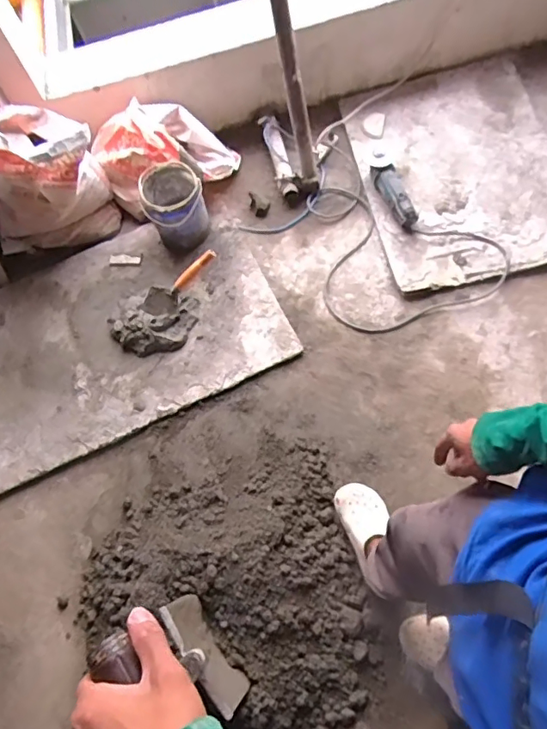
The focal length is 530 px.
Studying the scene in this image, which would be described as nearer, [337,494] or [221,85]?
[337,494]

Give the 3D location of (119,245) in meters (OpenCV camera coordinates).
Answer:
(-0.473, -0.367, 1.621)

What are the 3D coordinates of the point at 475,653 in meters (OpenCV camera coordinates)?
(0.182, 0.262, 0.475)

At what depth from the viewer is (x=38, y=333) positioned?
59.64 inches

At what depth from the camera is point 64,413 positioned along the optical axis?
141.6 centimetres

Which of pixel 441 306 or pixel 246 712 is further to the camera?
pixel 441 306

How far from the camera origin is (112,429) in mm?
1398

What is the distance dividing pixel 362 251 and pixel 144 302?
25.95 inches

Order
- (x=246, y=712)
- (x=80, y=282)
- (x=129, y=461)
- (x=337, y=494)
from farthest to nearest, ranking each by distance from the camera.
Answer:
(x=80, y=282)
(x=129, y=461)
(x=337, y=494)
(x=246, y=712)

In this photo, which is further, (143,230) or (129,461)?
(143,230)

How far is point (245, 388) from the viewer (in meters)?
1.43

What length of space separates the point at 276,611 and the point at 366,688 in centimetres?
25.6

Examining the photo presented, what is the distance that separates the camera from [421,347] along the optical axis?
1.42 metres

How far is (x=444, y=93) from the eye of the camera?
1721mm

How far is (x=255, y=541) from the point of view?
1149mm

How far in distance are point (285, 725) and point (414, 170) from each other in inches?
59.72

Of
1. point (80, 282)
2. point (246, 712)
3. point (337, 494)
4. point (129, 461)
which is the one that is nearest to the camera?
point (246, 712)

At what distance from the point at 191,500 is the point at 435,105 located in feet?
4.74

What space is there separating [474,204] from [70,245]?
123.4cm

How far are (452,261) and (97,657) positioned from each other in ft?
4.60

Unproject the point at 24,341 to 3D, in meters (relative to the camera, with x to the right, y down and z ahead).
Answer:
(-0.709, -0.065, 1.496)

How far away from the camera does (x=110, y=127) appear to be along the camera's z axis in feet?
4.96

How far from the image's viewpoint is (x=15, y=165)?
1.31m
